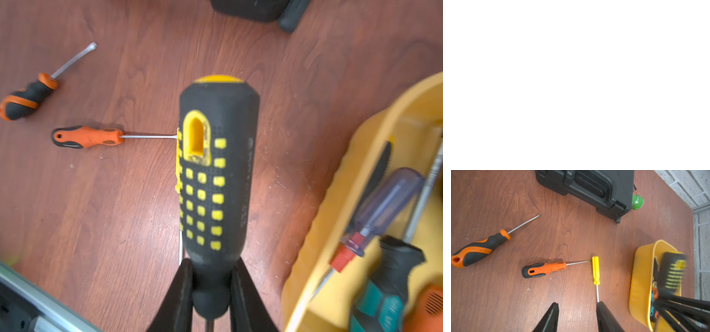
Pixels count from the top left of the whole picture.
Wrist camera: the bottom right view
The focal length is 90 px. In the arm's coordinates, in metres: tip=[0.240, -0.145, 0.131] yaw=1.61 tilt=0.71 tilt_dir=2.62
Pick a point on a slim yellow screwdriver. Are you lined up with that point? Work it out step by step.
Slim yellow screwdriver: pixel (595, 269)
Spot straight below the gripper: (556, 283)
Error right in the picture ~ 0.098 m
Error up in the picture ~ 0.027 m
Picture right, in the arm's axes = (cos(yaw), sin(yaw)) = (cos(1.61), sin(1.61)) = (-0.039, 0.999)
Picture up, in the arm's axes = (-sin(yaw), cos(yaw)) = (-0.999, -0.039)
Move = error right * picture right + error up * picture up = 0.098 * (-0.039, 0.999) + 0.027 * (-0.999, -0.039) = (-0.031, 0.097) m
Goal = tip + move = (0.240, -0.145) + (-0.031, 0.097) = (0.209, -0.048) m
Length of the move = sqrt((-0.031)**2 + 0.097**2) = 0.102 m
Lined up (within 0.02 m)? 0.102 >= 0.02, so no
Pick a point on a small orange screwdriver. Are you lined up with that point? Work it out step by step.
Small orange screwdriver: pixel (546, 268)
Spot straight below the gripper: (556, 283)
Error right in the picture ~ -0.024 m
Error up in the picture ~ 0.033 m
Picture right, in the arm's axes = (cos(yaw), sin(yaw)) = (cos(1.61), sin(1.61)) = (-0.039, 0.999)
Picture up, in the arm's axes = (-sin(yaw), cos(yaw)) = (-0.999, -0.039)
Move = error right * picture right + error up * picture up = -0.024 * (-0.039, 0.999) + 0.033 * (-0.999, -0.039) = (-0.032, -0.025) m
Goal = tip + move = (0.240, -0.145) + (-0.032, -0.025) = (0.208, -0.170) m
Length of the move = sqrt((-0.032)**2 + (-0.025)**2) = 0.041 m
Lined up (within 0.02 m)? 0.041 >= 0.02, so no
